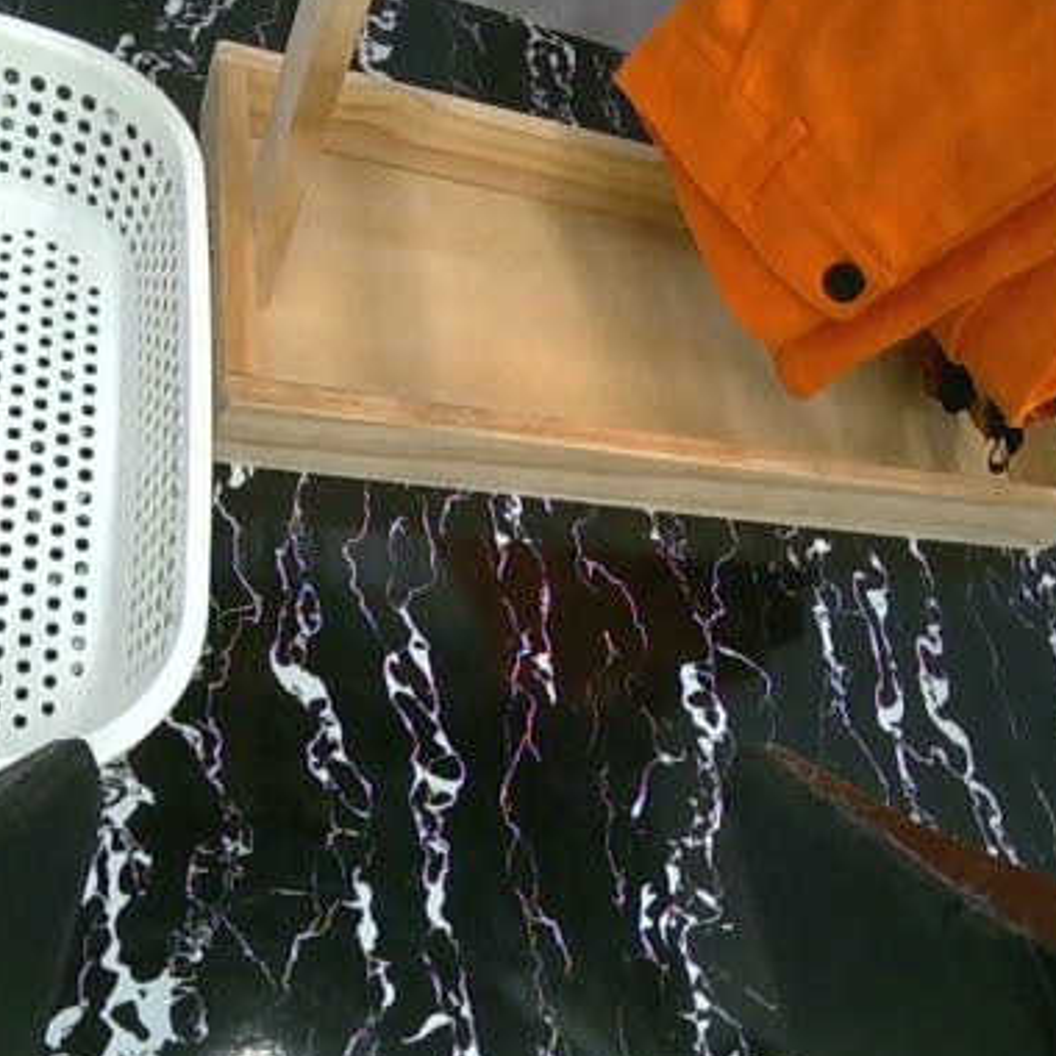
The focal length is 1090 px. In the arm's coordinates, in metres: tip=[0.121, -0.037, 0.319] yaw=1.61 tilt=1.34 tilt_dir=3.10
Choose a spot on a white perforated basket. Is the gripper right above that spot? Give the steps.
White perforated basket: pixel (165, 357)
Where the gripper would land: (136, 1003)
Gap right in the picture ≈ -0.028 m, ignoring height (the point only appears right of the landing spot because of the viewpoint)
Gap up in the picture ≈ 0.260 m
Picture right, in the arm's axes = (cos(yaw), sin(yaw)) = (cos(1.61), sin(1.61)) = (-0.039, 0.999)
Picture up, in the arm's axes = (-sin(yaw), cos(yaw)) = (-0.999, -0.039)
Move = gap right * picture right + gap up * picture up = -0.028 * (-0.039, 0.999) + 0.260 * (-0.999, -0.039) = (-0.259, -0.038) m
Goal = tip + move = (0.121, -0.037) + (-0.259, -0.038) = (-0.138, -0.075) m
Distance to move = sqrt((-0.259)^2 + (-0.038)^2) = 0.262 m
Lined up (within 0.02 m)? 0.262 >= 0.02, so no
